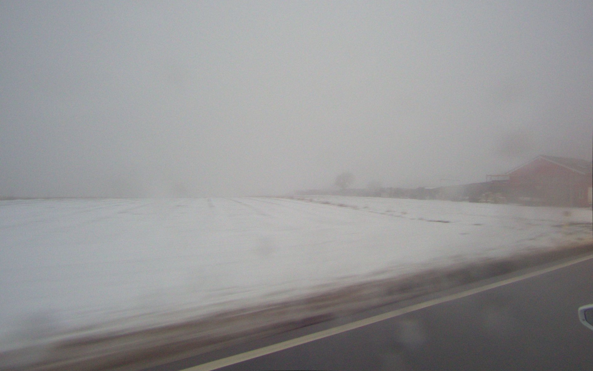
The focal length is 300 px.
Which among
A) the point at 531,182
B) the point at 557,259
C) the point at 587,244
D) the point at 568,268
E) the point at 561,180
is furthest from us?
the point at 531,182

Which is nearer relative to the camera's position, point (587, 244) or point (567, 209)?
point (587, 244)

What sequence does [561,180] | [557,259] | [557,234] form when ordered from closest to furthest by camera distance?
[557,259] → [557,234] → [561,180]

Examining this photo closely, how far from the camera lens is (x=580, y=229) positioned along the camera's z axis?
36.6ft

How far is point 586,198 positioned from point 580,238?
122 ft

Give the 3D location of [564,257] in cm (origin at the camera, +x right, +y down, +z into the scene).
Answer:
(587, 148, 671)

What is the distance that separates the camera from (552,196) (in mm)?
43837

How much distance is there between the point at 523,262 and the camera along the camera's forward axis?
630cm

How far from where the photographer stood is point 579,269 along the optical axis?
583cm

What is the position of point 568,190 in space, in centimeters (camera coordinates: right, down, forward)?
(3722, 34, 4192)

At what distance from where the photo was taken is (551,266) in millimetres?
6014

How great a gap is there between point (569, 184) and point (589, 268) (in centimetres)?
4790

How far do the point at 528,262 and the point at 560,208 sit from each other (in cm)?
528

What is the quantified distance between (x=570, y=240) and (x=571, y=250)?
122 cm

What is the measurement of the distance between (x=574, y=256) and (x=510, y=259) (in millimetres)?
1708

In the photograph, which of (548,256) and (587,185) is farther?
(587,185)

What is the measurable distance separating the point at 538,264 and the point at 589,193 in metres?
41.9

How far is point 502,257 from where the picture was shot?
6618 millimetres

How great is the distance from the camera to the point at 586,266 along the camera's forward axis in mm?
5899

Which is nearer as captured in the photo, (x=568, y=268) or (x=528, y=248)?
(x=568, y=268)

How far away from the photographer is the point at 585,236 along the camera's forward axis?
949 centimetres

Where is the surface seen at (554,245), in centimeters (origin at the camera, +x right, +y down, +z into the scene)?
(677, 146, 806)

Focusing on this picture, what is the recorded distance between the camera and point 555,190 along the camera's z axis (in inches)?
1709
